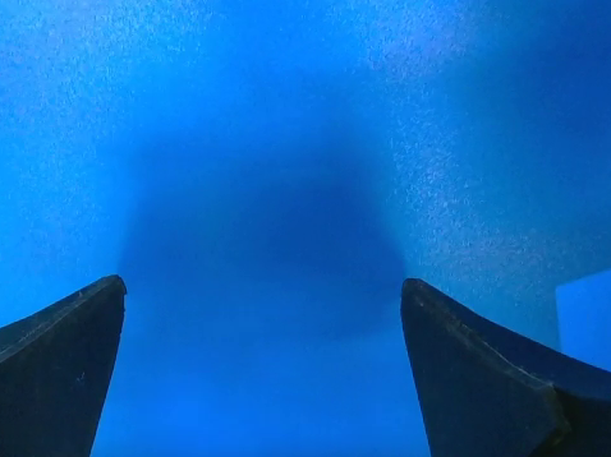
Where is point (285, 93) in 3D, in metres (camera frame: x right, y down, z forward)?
(-0.006, -0.042, 0.157)

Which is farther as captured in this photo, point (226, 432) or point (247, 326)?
point (226, 432)

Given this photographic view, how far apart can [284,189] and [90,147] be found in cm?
6.6

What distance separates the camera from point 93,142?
162 millimetres

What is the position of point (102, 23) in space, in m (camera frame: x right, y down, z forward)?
(-0.061, -0.062, 0.147)

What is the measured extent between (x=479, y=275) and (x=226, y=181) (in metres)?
0.10

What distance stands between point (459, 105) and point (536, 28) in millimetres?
30

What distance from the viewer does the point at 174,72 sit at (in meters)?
0.15

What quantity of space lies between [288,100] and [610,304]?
0.14 m

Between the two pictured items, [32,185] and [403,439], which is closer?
[32,185]

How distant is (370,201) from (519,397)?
10.3 centimetres

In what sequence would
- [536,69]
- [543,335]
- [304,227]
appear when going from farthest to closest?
[543,335]
[304,227]
[536,69]

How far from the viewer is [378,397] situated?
21.1 cm

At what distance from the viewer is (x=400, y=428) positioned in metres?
0.22

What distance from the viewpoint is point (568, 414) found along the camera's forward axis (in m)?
0.06

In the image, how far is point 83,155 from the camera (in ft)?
0.54

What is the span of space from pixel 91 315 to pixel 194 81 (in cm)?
7.7

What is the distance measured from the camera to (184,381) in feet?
0.68

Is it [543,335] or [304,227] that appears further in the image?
[543,335]

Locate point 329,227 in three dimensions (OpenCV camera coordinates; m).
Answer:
(0.008, 0.000, 0.177)

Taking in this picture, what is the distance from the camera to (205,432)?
22.0 centimetres

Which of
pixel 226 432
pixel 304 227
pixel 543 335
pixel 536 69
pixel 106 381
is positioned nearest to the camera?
pixel 106 381

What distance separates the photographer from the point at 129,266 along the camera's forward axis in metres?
0.18
